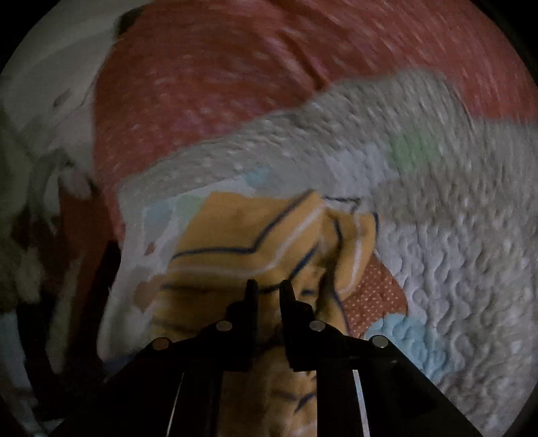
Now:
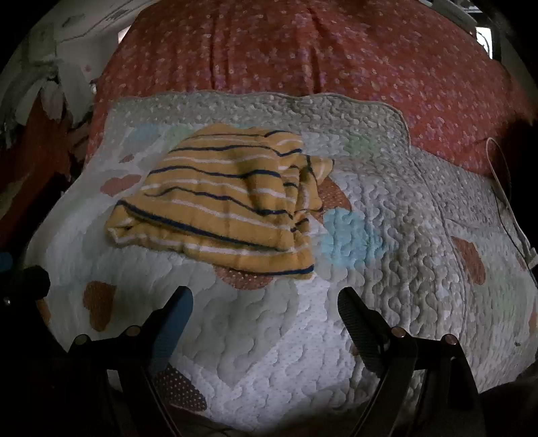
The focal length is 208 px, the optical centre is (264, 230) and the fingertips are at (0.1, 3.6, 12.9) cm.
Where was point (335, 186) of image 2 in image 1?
[383, 270]
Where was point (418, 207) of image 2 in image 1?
[504, 283]
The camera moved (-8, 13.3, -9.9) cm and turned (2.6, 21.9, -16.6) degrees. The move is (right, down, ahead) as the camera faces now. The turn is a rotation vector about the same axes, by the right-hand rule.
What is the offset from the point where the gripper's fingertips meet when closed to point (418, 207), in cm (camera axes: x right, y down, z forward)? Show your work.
Same point in image 1: (504, 283)
Lens distortion: too large to triangulate
Depth ≈ 24.1 cm
Right of the camera ≈ 22.4 cm
Down from the camera ≈ -3.3 cm
From the fingertips = (right, down, depth) - fingertips = (22.4, -3.3, 24.1) - (0.1, 3.6, 12.9) = (22.3, -6.9, 11.2) cm
Is that point where the fingertips would close? no
